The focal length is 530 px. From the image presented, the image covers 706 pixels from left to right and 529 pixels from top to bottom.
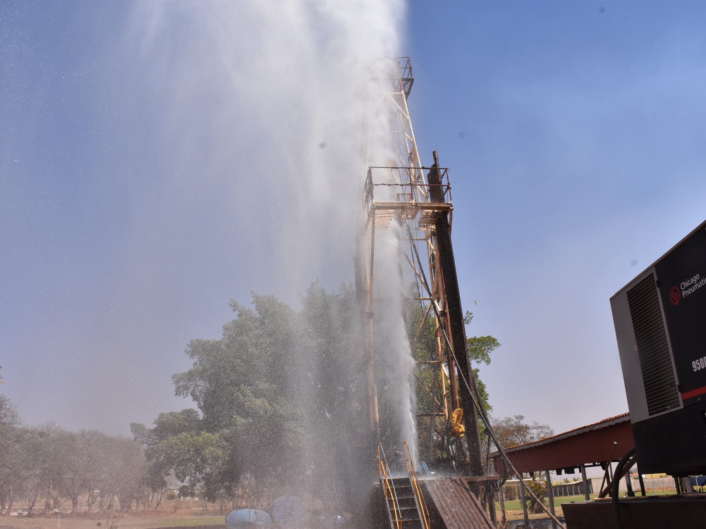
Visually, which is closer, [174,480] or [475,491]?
[475,491]

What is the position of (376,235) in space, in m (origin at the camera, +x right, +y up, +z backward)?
(0.91, 1.12, -20.62)

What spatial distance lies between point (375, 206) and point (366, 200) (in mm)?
1372

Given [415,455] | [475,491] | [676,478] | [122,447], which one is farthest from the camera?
[122,447]

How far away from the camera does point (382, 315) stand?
799 inches

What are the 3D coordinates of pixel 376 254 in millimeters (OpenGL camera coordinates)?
(926, 393, -21044)

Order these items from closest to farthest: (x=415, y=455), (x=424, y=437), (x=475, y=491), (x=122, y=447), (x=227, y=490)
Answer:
(x=475, y=491)
(x=415, y=455)
(x=424, y=437)
(x=227, y=490)
(x=122, y=447)

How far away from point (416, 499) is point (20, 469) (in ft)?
121

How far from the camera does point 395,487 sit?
1276 centimetres

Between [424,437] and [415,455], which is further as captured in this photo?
[424,437]

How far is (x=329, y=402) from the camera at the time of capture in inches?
1202

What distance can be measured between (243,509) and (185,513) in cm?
3054

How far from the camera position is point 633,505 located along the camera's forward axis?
4.77 m

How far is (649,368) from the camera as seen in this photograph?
4995 millimetres

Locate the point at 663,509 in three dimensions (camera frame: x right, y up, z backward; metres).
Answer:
(2.54, -2.00, -4.38)

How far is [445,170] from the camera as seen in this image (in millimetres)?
17507

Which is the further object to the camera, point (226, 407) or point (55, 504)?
point (55, 504)

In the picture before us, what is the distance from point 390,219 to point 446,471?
8321 millimetres

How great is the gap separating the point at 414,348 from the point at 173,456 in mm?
17034

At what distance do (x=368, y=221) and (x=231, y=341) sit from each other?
18.5m

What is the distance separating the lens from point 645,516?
182 inches

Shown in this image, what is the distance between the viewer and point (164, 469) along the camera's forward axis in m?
32.8

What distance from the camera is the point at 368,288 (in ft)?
61.0
